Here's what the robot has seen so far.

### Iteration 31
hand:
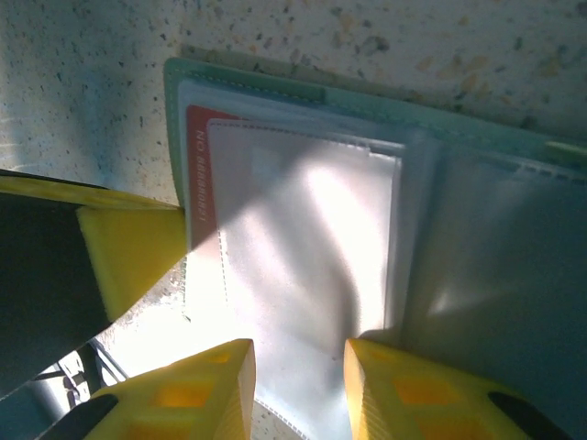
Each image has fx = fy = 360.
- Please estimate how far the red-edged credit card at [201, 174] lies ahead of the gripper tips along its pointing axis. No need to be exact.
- Around 4 cm
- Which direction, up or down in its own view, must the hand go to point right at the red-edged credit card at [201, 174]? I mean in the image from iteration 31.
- Up

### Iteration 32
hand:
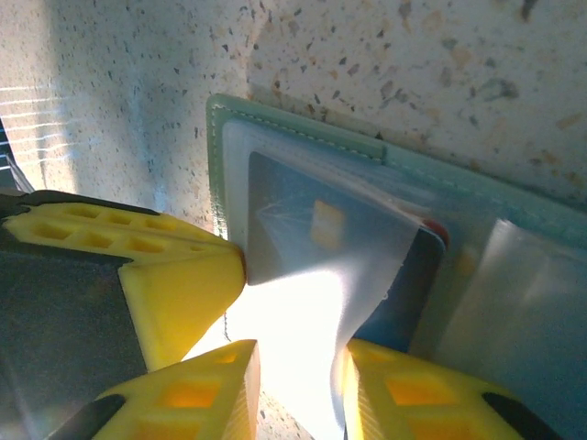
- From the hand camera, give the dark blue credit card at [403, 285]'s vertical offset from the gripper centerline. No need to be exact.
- 3 cm up
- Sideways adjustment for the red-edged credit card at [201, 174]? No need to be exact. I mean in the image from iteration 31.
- 3 cm left

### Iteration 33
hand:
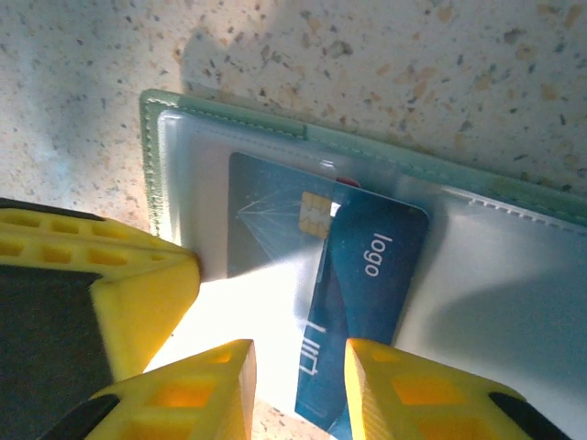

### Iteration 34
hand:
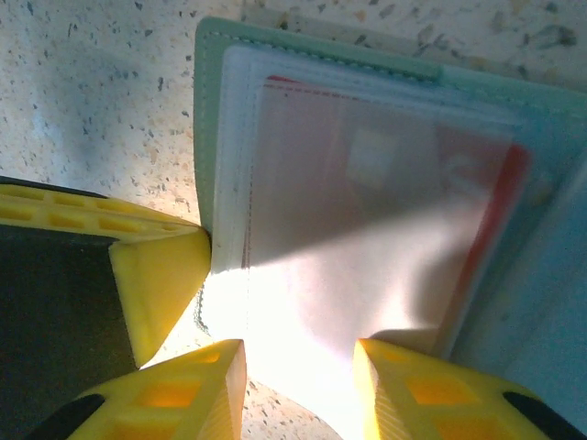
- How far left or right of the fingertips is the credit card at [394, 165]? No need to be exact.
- 2 cm right
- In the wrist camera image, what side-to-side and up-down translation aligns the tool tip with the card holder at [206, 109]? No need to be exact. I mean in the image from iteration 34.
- 2 cm left, 6 cm up
